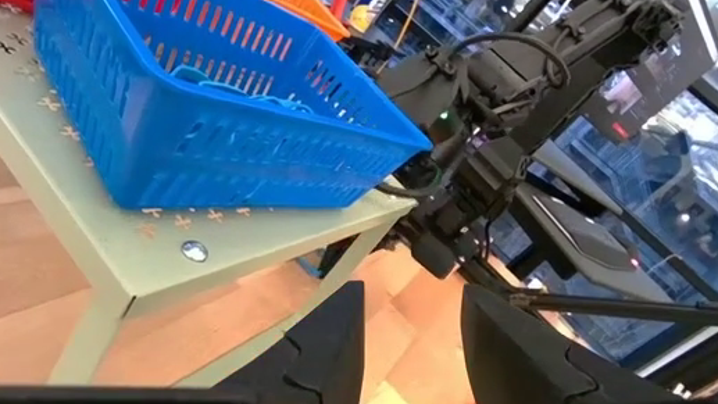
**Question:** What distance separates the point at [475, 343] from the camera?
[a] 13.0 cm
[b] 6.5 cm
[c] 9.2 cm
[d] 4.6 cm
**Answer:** [c]

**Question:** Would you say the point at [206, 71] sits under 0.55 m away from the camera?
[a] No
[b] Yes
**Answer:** [b]

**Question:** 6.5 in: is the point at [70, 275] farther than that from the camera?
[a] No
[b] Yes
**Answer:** [b]

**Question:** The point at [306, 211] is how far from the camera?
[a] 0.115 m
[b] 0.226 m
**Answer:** [b]

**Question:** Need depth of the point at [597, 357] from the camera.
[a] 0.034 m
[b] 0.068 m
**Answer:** [b]

